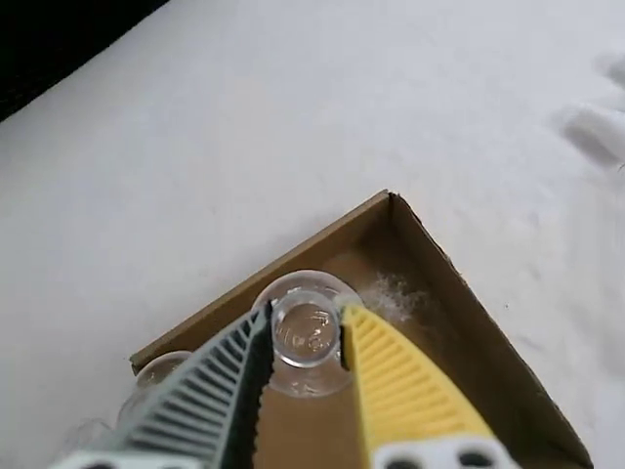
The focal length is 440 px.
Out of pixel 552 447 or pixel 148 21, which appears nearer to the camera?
pixel 552 447

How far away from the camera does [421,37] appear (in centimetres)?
29.5

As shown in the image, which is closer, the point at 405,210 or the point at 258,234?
the point at 405,210

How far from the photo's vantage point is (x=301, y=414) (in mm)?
250

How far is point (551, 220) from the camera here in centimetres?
26.3

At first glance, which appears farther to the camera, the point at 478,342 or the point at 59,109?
the point at 59,109

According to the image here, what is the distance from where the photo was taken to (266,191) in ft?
0.922

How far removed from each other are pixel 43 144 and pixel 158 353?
0.596 feet

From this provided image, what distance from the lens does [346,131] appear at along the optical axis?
0.936 ft

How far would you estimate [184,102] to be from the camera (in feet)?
0.980

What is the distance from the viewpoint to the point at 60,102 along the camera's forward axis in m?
0.306

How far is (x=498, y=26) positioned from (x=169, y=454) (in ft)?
1.033

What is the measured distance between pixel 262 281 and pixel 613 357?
0.198m

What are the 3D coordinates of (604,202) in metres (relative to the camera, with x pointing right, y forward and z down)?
(0.173, 0.262, -0.020)

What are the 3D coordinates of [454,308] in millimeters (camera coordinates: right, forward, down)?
(78, 242, 40)

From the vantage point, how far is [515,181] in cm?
26.9

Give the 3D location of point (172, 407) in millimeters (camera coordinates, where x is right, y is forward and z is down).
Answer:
(-28, 88, 34)

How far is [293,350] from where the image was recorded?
12.8 cm

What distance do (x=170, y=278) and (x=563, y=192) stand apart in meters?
0.245

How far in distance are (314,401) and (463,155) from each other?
0.173 meters

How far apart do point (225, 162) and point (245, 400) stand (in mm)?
214
